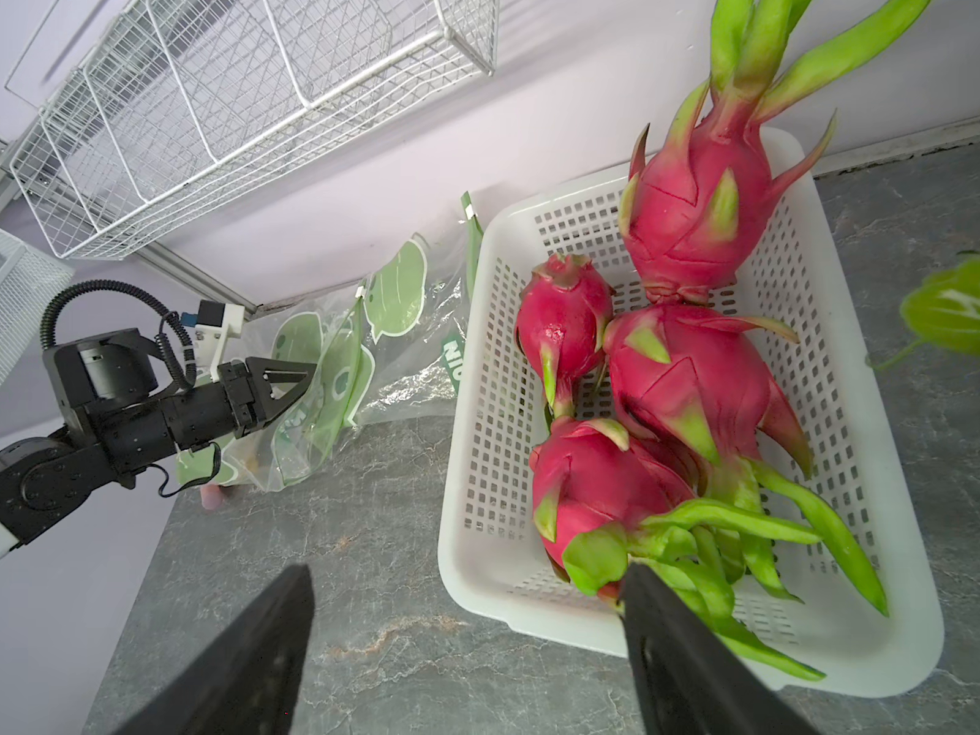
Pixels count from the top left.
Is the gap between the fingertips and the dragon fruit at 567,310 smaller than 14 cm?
no

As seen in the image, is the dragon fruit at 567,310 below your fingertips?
no

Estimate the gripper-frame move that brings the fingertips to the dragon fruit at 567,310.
right by 8.7 cm / down by 3.5 cm / forward by 26.9 cm

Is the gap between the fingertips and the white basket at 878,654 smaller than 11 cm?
no

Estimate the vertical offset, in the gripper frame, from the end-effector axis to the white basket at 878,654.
down by 11.0 cm

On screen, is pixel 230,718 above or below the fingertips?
below

